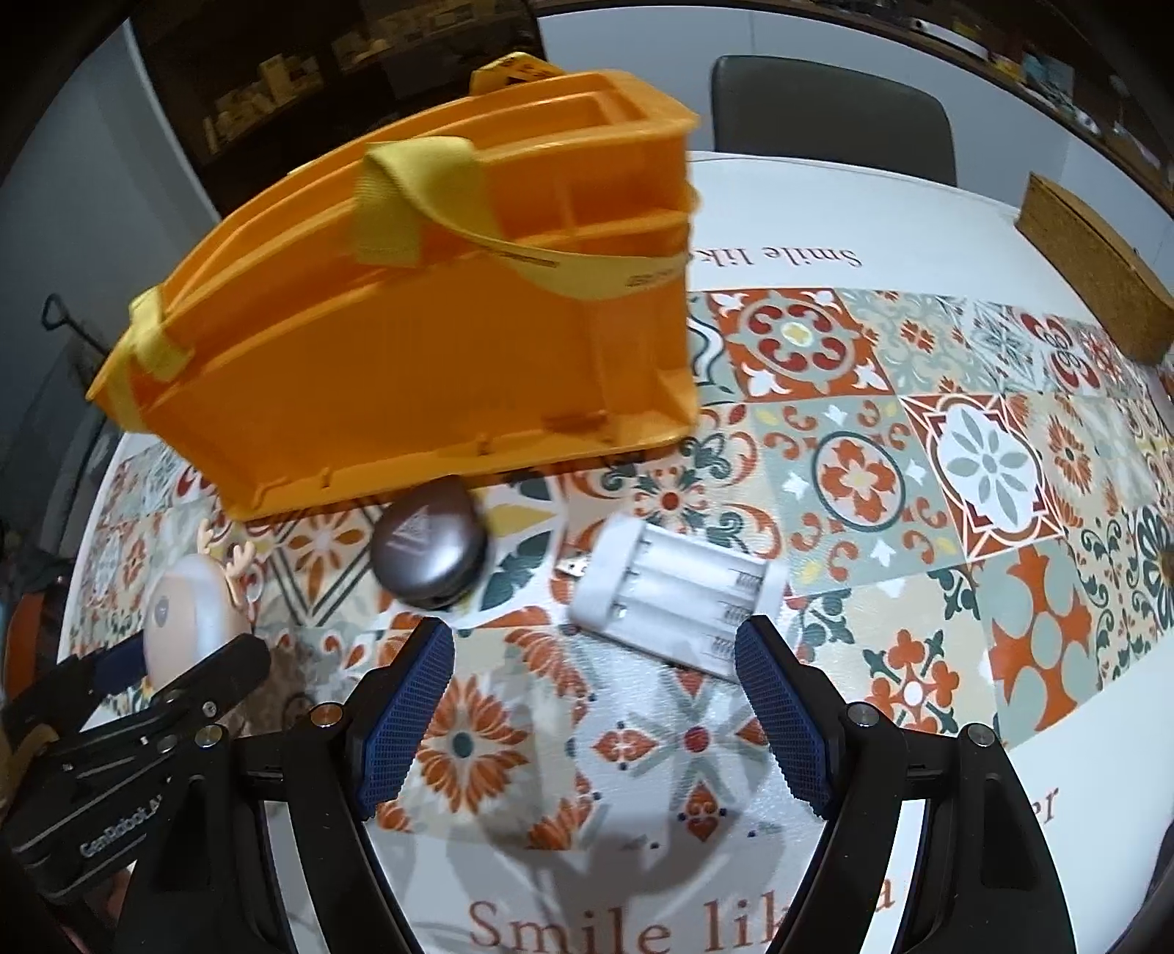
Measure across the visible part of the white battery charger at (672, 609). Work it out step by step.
Real span ≈ 4.8 cm
Opposite edges: (657, 657), (696, 540)
Apparent span = √((696 − 657)² + (657 − 540)²) = 123 px
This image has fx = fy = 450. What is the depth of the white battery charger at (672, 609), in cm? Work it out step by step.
Distance = focal length × real span ÷ apparent span = 450 × 4.8 ÷ 123 = 17.6 cm
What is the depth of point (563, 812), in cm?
14.2
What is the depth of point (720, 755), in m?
0.14
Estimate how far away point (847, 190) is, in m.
0.34
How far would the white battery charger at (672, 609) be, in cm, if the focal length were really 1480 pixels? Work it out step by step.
Distance = focal length × real span ÷ apparent span = 1480 × 4.8 ÷ 123 = 57.8 cm
